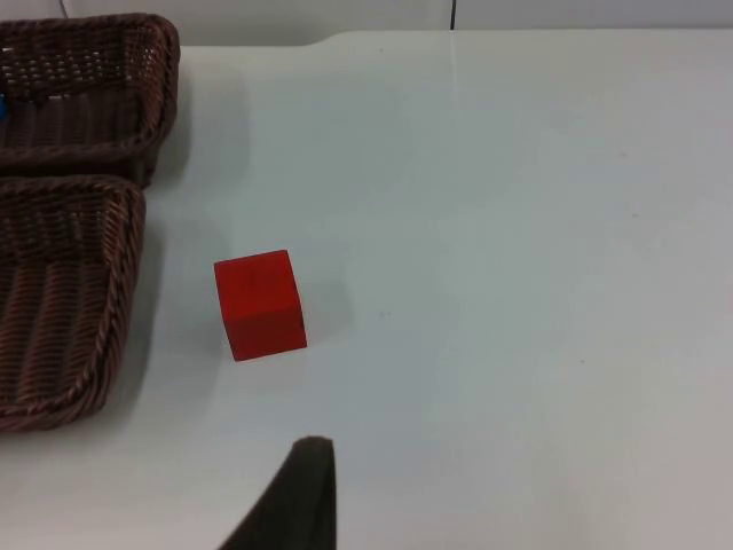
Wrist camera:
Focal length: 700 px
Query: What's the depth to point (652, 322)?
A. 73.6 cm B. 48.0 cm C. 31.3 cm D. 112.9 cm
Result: B
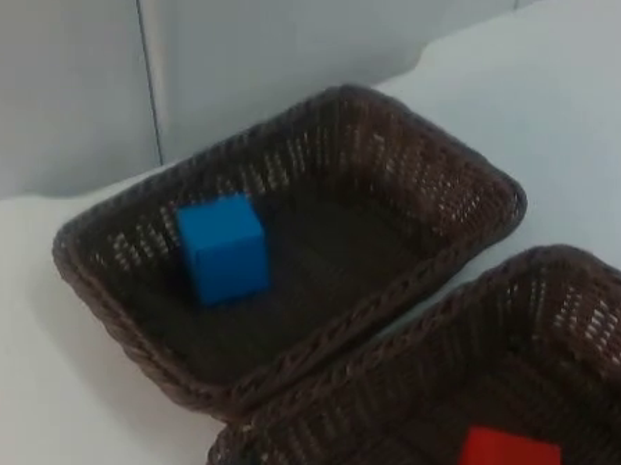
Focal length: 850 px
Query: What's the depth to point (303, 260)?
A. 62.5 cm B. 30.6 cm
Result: A
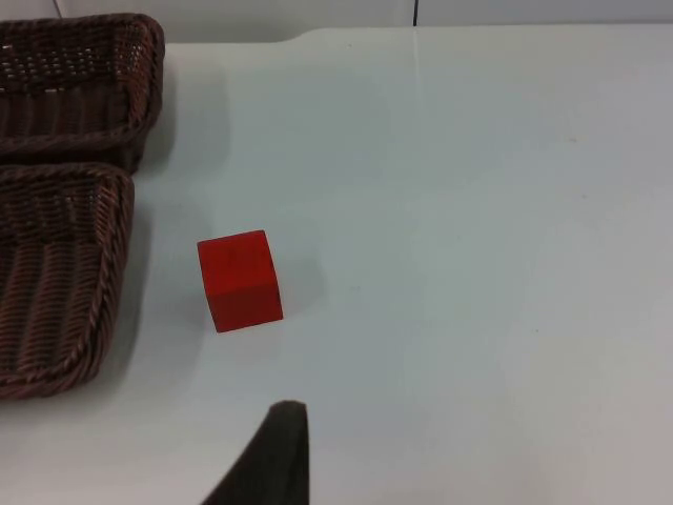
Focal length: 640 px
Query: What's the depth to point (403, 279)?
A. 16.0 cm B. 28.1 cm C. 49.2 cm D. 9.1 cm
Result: C
